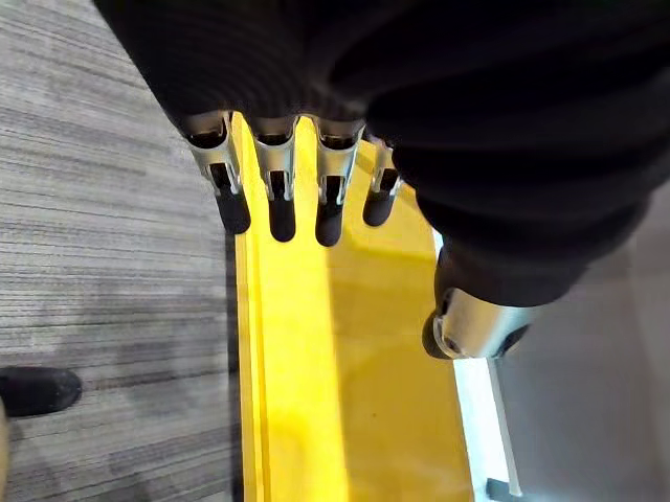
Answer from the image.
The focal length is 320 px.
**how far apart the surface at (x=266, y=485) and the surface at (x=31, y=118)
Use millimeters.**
Approx. 665 mm

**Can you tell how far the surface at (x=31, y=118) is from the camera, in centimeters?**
Approx. 50.9 cm

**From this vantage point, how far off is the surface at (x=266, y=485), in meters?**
Approx. 0.395 m

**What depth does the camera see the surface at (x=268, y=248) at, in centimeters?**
Approx. 46.8 cm

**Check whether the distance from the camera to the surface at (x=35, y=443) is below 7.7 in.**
Nope

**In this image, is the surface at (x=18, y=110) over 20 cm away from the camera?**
Yep

